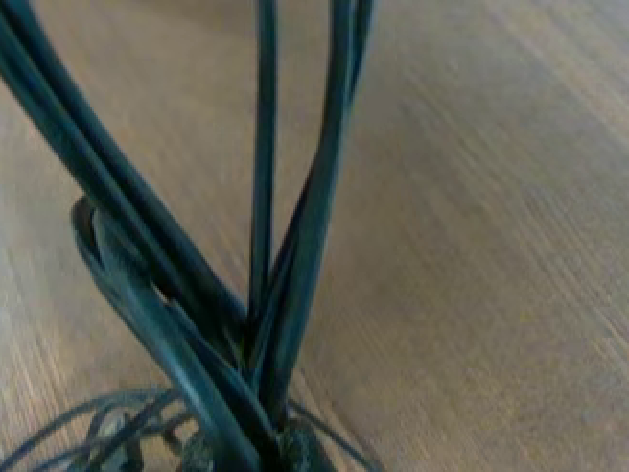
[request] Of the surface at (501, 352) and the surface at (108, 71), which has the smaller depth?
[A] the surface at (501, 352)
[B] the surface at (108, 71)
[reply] [A]
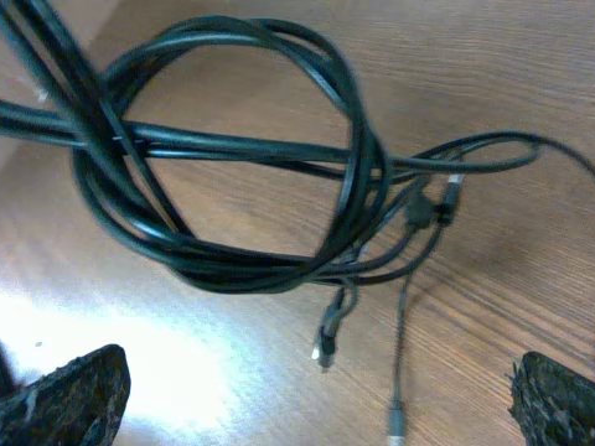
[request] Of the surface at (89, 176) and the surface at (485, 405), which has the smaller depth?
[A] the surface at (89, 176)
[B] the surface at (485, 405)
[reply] [A]
